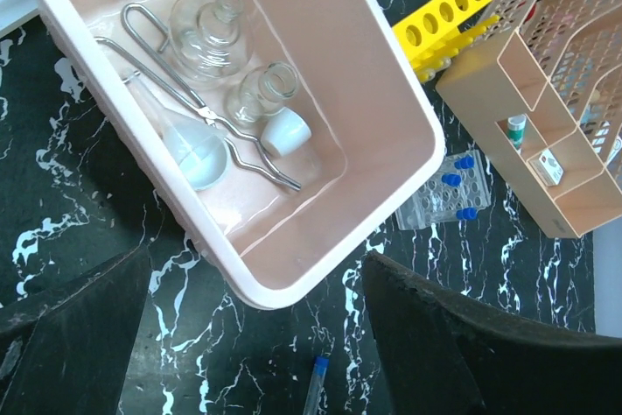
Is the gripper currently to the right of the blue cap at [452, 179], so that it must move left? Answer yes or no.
no
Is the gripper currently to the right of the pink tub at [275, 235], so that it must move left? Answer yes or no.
no
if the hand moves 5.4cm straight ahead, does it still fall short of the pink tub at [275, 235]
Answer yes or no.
yes
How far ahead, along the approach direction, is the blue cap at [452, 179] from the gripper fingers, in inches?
about 7.8in
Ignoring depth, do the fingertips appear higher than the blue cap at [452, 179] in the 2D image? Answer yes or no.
no
